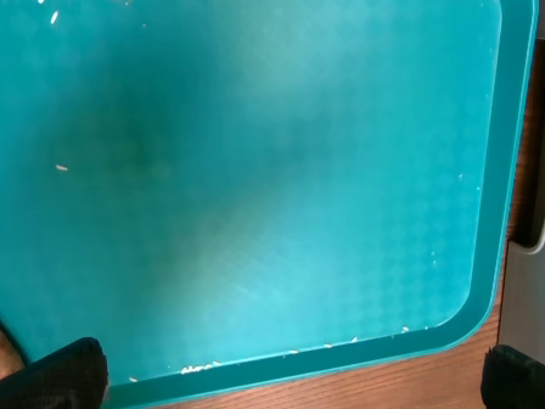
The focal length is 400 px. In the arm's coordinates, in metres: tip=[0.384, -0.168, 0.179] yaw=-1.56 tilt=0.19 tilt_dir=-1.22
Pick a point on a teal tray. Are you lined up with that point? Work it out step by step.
Teal tray: at (209, 172)
Where the gripper would land: (246, 167)
Error right in the image: about -0.023 m
Error up in the image: about -0.003 m
Image right, in the arm's axes = (cos(yaw), sin(yaw)) = (cos(-1.56), sin(-1.56)) = (0.011, -1.000)
Image up, in the arm's axes = (-sin(yaw), cos(yaw)) = (1.000, 0.011)
Move = error right * image right + error up * image up = -0.023 * (0.011, -1.000) + (-0.003) * (1.000, 0.011) = (-0.003, 0.023) m
New position = tip + move = (0.384, -0.168) + (-0.003, 0.023) = (0.381, -0.145) m
Length of the move = sqrt((-0.003)^2 + 0.023^2) = 0.023 m
Lined up (within 0.02 m)? 0.023 >= 0.02, so no
